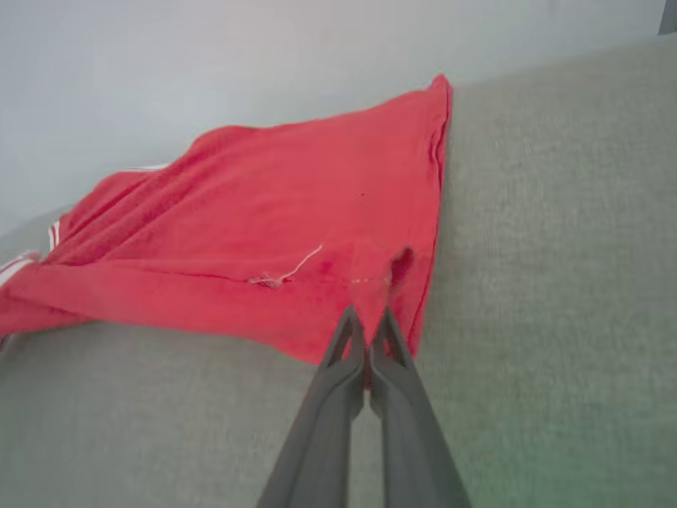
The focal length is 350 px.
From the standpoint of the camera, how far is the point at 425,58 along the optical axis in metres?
0.387

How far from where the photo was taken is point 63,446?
0.221m

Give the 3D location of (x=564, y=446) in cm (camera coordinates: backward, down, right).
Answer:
(-12.0, 7.0, 8.2)

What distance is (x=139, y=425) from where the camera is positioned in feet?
0.678

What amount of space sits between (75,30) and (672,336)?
60.4cm

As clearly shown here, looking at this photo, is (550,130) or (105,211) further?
(105,211)

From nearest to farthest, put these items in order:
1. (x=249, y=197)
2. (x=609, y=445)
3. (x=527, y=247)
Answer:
(x=609, y=445) → (x=527, y=247) → (x=249, y=197)

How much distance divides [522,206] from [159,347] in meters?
0.238

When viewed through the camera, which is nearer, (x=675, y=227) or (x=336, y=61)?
(x=675, y=227)

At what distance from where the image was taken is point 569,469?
0.116 meters

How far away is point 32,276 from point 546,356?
1.075ft

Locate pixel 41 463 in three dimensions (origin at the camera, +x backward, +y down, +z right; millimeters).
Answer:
(-223, 132, -187)

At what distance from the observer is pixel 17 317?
25.8 centimetres

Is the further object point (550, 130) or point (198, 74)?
point (198, 74)

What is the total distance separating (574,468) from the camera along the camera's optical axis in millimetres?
116

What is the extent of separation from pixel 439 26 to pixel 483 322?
0.342 m

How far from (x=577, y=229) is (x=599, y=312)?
0.146 feet

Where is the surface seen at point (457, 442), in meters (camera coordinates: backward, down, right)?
(-0.135, 0.075, 0.047)

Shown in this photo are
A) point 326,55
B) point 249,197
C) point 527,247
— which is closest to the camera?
point 527,247

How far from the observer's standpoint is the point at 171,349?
0.228m

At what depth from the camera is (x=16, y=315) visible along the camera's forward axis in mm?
258

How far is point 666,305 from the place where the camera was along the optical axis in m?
0.129

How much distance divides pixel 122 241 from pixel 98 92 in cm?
31.2
